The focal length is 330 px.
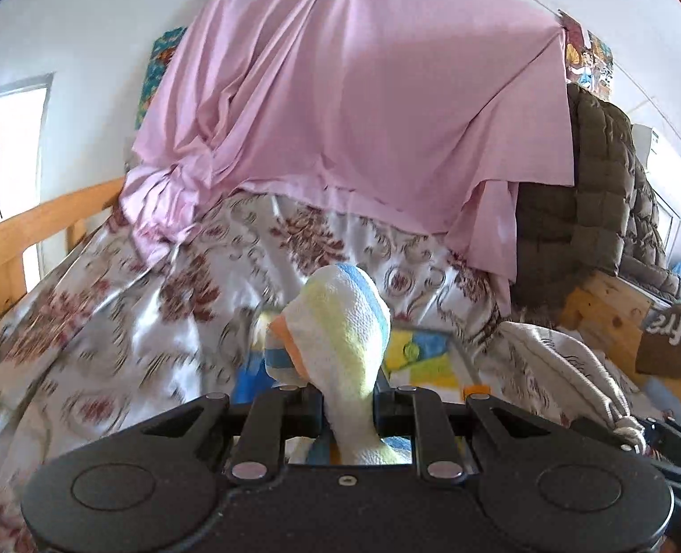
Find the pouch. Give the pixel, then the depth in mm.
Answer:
[563,366], 179 mm

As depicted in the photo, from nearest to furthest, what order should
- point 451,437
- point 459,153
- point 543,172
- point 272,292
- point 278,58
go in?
1. point 451,437
2. point 272,292
3. point 543,172
4. point 278,58
5. point 459,153

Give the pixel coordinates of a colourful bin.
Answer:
[424, 357]

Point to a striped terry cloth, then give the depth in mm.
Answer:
[340, 326], 122 mm

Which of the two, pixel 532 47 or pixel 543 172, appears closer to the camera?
pixel 543 172

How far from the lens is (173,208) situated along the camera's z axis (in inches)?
25.62

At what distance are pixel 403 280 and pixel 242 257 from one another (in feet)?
0.997

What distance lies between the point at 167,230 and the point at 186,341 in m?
0.310

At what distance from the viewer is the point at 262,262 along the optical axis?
574mm

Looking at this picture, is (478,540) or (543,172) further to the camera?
(543,172)

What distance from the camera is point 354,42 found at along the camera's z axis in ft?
2.699

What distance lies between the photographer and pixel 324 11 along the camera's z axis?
2.559 feet

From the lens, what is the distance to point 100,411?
8.83 inches

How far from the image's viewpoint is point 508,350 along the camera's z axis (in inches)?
25.85

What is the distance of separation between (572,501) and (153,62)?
1.268m

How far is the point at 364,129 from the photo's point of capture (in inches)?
35.43

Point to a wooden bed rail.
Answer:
(28,237)

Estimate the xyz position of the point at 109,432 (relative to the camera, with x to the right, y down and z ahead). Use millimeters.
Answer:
(-204, 133, 216)

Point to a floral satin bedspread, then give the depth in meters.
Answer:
(121, 326), 0.339 meters

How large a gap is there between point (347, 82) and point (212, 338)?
2.591 ft

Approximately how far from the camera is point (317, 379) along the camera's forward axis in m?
0.114

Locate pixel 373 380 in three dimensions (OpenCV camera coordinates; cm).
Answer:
(1.2, 3.7, 11.5)
